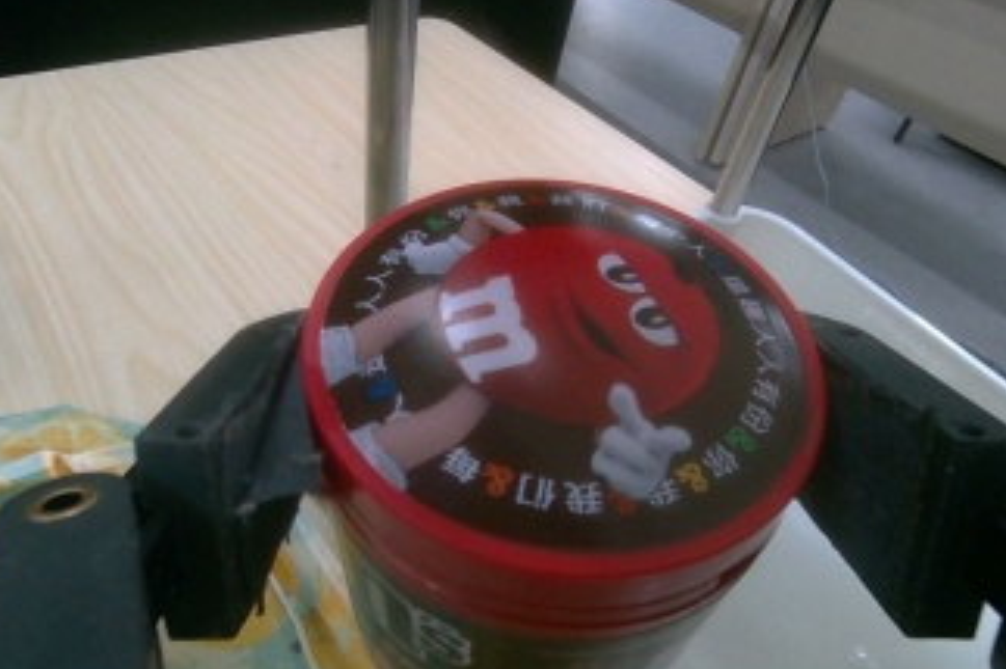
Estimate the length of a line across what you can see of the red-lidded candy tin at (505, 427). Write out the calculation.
Actual size ≈ 5.6 cm
Endpoints: (316, 427), (820, 427)
Apparent size = 820 - 316 = 504 px
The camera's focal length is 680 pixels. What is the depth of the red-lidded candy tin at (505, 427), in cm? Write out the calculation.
Distance from the camera = focal length * actual size / apparent size = 680 * 5.6 / 504 = 7.6 cm
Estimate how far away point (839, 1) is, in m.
1.221
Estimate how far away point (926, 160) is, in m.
1.859
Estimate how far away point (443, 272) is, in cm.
8.8
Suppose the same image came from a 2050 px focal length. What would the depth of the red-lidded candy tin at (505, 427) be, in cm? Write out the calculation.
Distance from the camera = focal length * actual size / apparent size = 2050 * 5.6 / 504 = 22.8 cm
